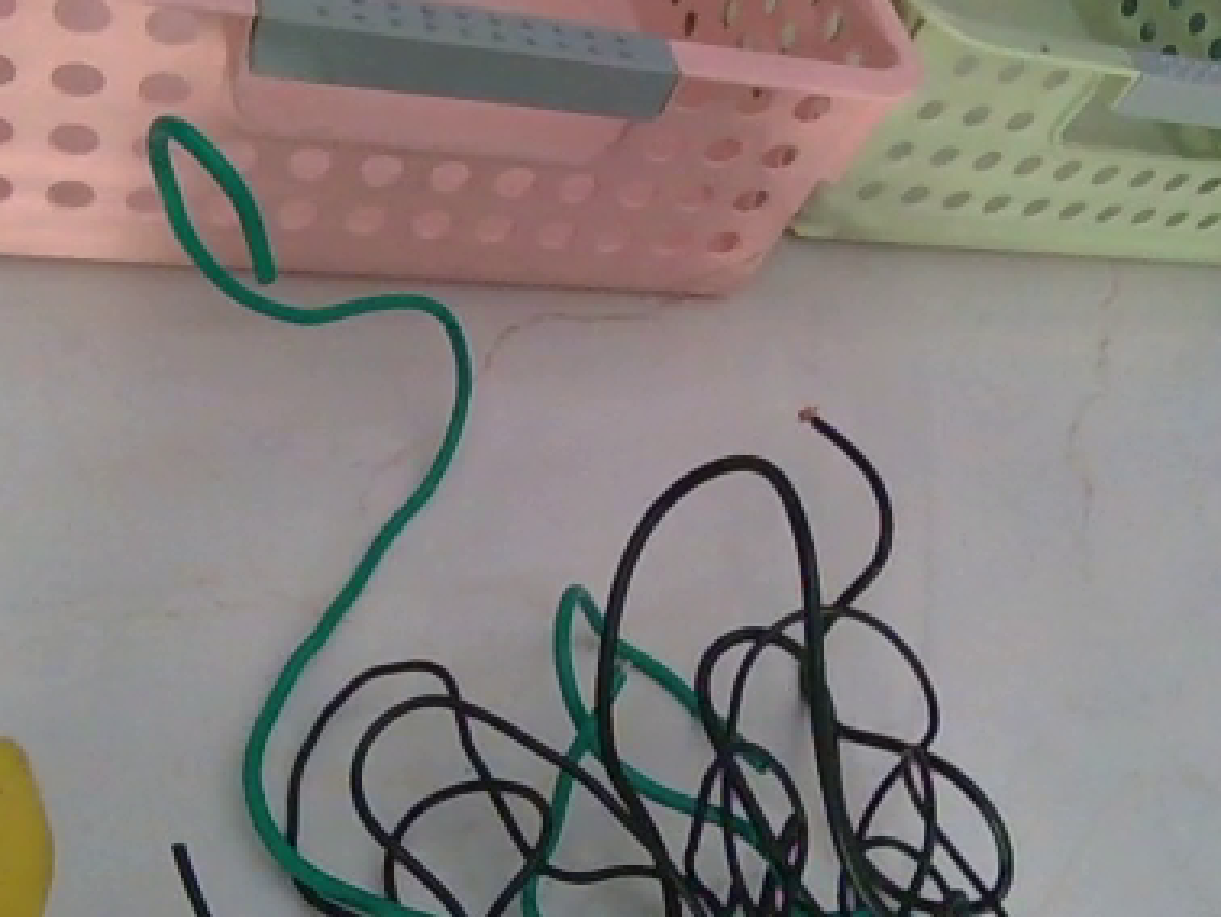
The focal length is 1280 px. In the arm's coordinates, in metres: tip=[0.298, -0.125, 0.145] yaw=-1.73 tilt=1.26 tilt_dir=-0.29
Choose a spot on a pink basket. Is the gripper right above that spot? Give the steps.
Pink basket: at (27, 104)
Spot straight below the gripper: below the image
Gap right in the image ≈ -0.091 m
Gap up in the image ≈ 0.148 m
Image right, in the arm's axes = (cos(yaw), sin(yaw)) = (cos(-1.73), sin(-1.73)) = (-0.159, -0.987)
Image up, in the arm's axes = (-sin(yaw), cos(yaw)) = (0.987, -0.159)
Move = gap right * image right + gap up * image up = -0.091 * (-0.159, -0.987) + 0.148 * (0.987, -0.159) = (0.161, 0.066) m
New position = tip + move = (0.298, -0.125) + (0.161, 0.066) = (0.459, -0.059) m
Distance to move = sqrt(0.161^2 + 0.066^2) = 0.174 m
Lined up (within 0.02 m)? 0.174 >= 0.02, so no
